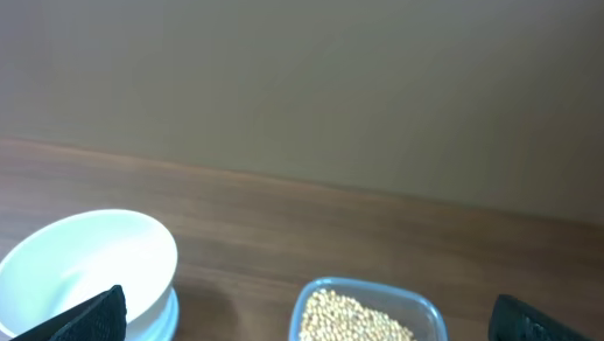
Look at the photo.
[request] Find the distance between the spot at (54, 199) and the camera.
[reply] Around 60.7 centimetres.
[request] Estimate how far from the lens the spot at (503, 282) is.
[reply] I'd estimate 54.8 centimetres.
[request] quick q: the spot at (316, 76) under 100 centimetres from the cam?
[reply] Yes.
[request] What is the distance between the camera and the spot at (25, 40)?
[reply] 61.8 centimetres from the camera.
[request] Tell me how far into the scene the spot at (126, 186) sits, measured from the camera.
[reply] The depth is 65.0 centimetres.
